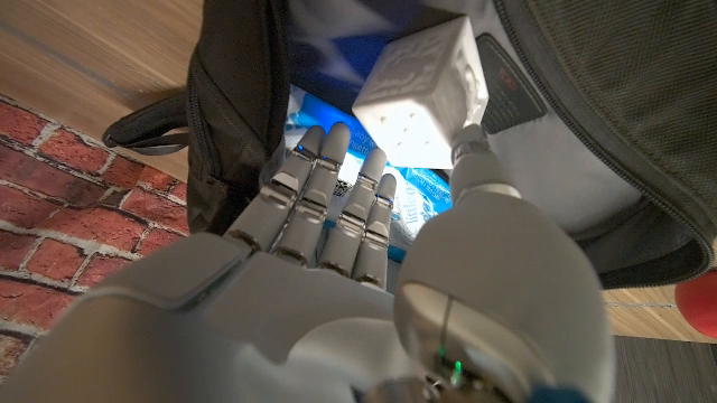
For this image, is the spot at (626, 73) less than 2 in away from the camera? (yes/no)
No
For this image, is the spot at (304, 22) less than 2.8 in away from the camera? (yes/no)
No
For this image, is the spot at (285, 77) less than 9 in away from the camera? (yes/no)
Yes
